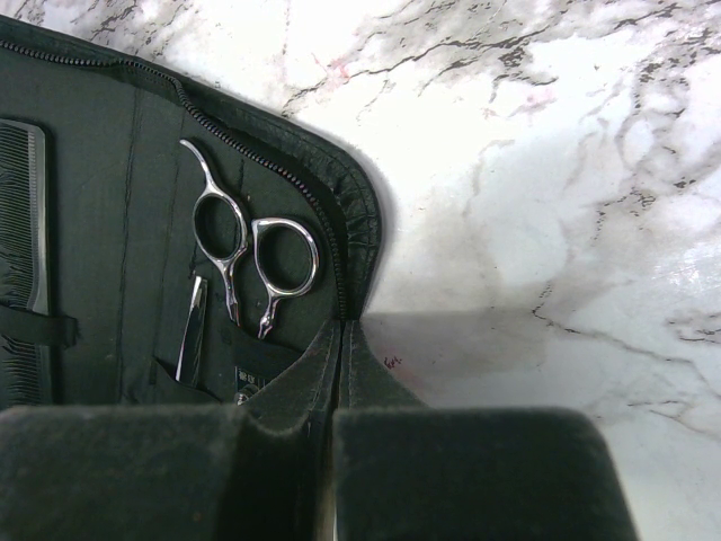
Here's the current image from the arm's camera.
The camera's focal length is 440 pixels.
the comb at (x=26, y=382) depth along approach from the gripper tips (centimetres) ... 1.9
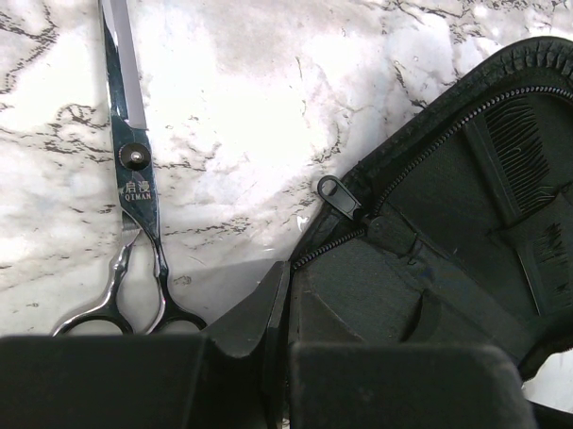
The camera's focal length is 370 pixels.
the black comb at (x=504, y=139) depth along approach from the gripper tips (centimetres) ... 4.4
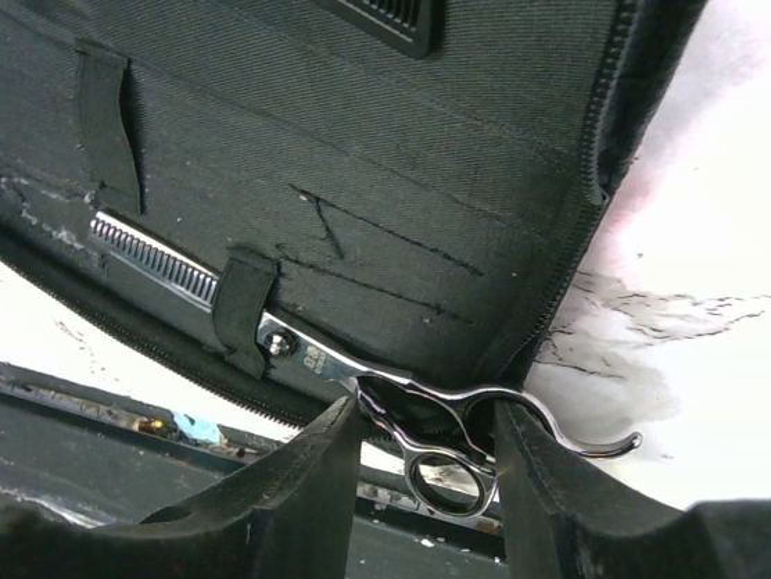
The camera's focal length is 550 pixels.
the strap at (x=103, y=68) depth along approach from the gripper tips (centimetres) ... 6.3
